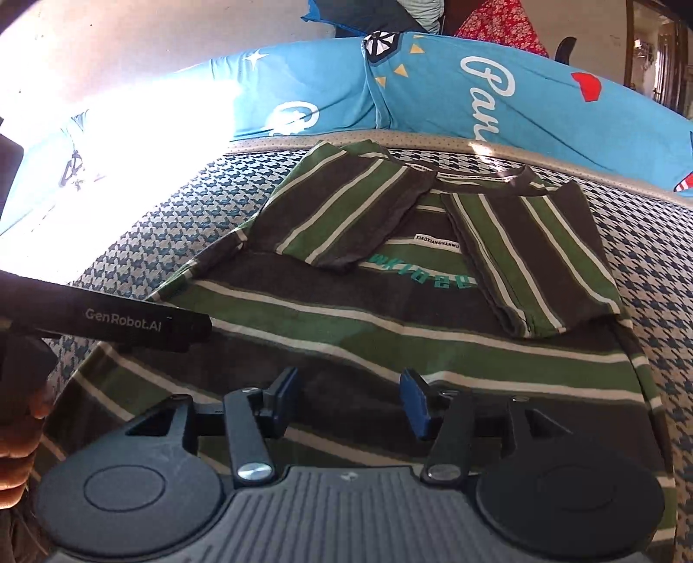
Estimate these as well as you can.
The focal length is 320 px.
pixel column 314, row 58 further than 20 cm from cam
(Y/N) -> Y.
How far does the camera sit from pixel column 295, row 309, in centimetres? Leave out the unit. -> 21.2
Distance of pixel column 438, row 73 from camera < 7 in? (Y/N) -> N.
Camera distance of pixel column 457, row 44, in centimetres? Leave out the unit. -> 34.8
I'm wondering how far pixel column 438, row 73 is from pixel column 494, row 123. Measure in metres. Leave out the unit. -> 0.109
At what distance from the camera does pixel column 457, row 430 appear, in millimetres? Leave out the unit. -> 72
